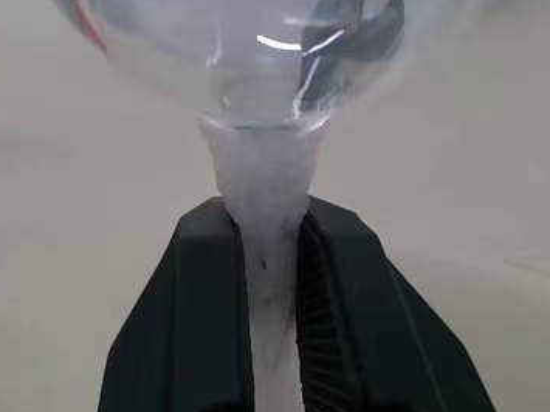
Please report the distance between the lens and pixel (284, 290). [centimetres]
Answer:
about 9.0 centimetres
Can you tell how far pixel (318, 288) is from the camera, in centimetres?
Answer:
about 7.6 centimetres
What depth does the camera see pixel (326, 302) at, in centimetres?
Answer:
about 7.3 centimetres
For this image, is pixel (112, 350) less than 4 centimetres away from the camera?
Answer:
no
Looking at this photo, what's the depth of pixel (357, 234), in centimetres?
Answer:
about 8.1 centimetres
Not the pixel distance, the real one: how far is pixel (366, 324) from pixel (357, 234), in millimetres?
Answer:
about 16 millimetres
